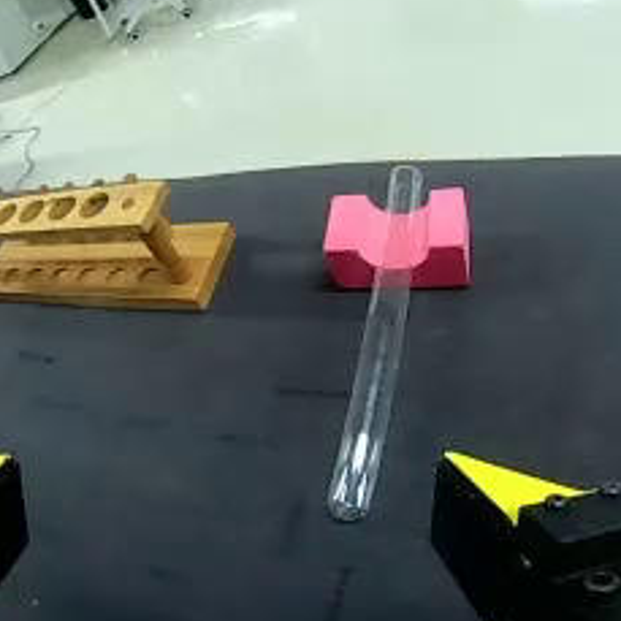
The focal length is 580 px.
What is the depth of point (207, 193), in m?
0.453
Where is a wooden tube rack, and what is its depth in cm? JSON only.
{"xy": [71, 267], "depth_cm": 43.9}
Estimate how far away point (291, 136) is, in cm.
185.3
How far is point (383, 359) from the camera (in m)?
0.296
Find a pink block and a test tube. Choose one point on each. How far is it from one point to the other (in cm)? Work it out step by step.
Pink block: pixel (353, 242), depth ≈ 31.4 cm
Test tube: pixel (391, 294), depth ≈ 31.1 cm
Offset across the image ≈ 3.6 cm
Depth offset = 31.4 − 31.1 = 0.3 cm
Distance = √(offset across the image² + depth offset²) = √(3.6² + 0.3²) = 3.6 cm
